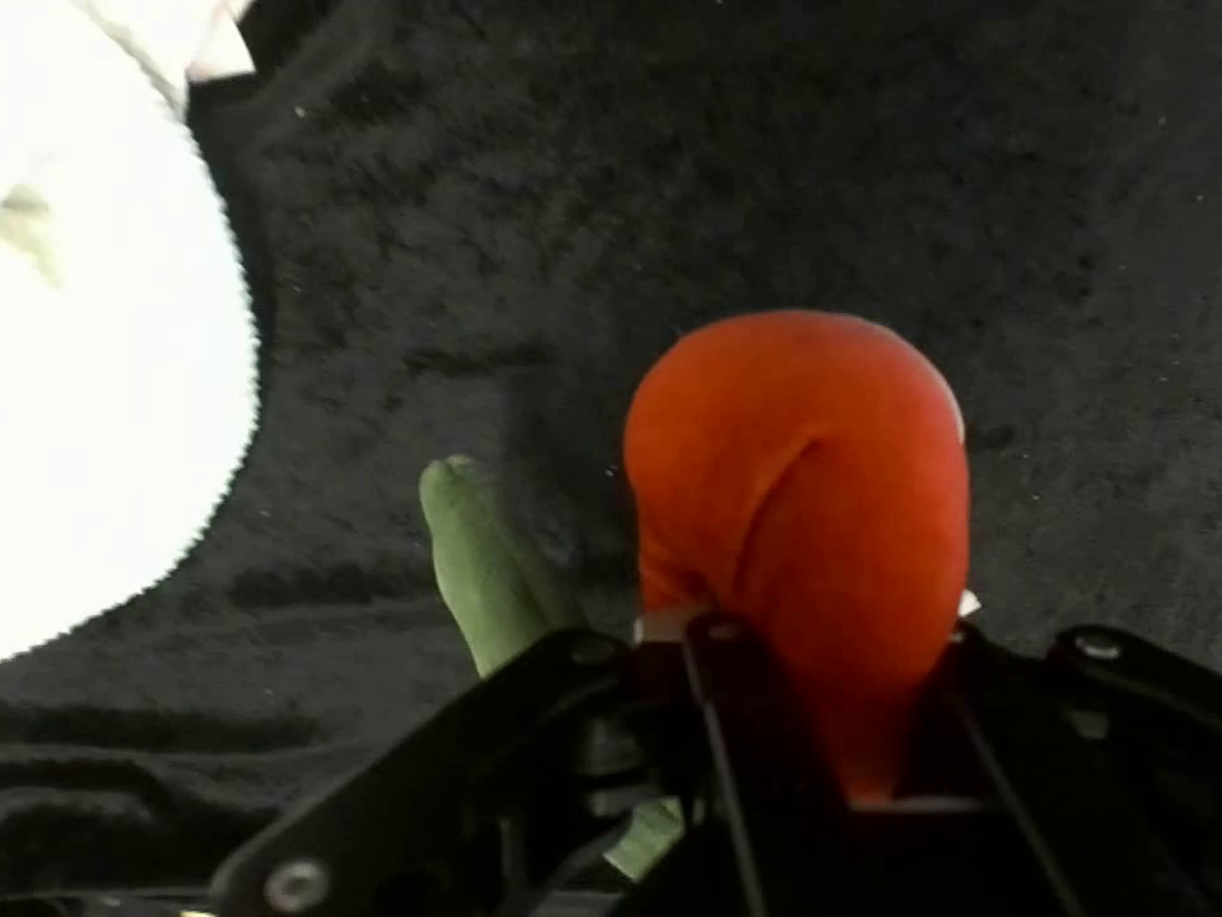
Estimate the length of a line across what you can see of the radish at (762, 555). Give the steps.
Real span ≈ 4.9 cm
Edge pixels: (638, 555), (969, 555)
Span in the image = 969 - 638 = 331 px
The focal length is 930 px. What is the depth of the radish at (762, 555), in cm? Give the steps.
Distance = focal length · real span / span in the image = 930 · 4.9 / 331 = 13.8 cm
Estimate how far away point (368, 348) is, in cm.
30.9
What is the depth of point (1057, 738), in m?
0.097
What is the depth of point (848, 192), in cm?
30.0
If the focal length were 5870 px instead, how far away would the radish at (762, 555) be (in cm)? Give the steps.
Distance = focal length · real span / span in the image = 5870 · 4.9 / 331 = 86.9 cm
